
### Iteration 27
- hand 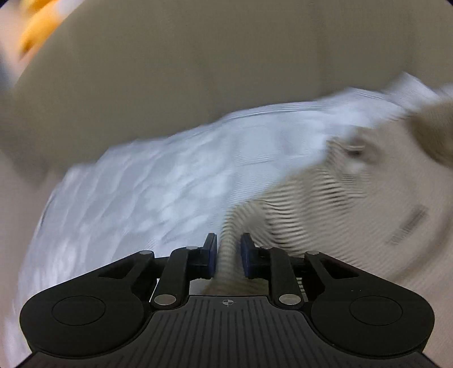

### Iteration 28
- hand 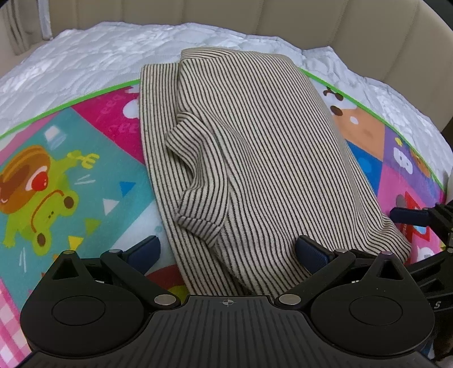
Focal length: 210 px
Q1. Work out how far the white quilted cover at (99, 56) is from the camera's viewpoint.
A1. 28.5 cm

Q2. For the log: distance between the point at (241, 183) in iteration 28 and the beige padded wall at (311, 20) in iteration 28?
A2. 45.6 cm

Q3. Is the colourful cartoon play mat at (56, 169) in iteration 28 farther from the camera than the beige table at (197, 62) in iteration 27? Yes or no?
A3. no

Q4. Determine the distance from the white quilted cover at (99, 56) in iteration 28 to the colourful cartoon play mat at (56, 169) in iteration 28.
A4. 26.3 cm

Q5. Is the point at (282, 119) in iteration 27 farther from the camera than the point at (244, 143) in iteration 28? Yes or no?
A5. yes

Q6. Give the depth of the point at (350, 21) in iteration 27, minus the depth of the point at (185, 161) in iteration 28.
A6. 3.4 cm

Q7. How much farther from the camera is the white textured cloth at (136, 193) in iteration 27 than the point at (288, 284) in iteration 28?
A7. 16.0 cm

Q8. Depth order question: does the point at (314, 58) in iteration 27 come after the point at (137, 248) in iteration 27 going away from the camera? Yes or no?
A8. yes

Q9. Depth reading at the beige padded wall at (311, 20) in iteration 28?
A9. 34.6 cm

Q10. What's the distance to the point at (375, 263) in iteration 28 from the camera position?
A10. 7.1 cm

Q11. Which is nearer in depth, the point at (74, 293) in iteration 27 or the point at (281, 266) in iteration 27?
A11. the point at (74, 293) in iteration 27

